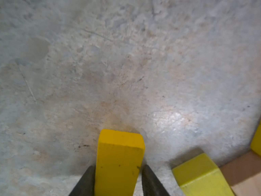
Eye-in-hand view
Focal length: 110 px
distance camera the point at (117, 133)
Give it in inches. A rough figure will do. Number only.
3
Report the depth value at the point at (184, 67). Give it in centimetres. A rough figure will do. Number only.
7
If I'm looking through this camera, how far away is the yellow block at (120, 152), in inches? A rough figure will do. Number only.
3
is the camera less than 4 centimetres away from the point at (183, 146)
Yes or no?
no
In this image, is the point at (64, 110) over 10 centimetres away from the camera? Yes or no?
no
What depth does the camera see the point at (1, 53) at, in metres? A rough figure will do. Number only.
0.06
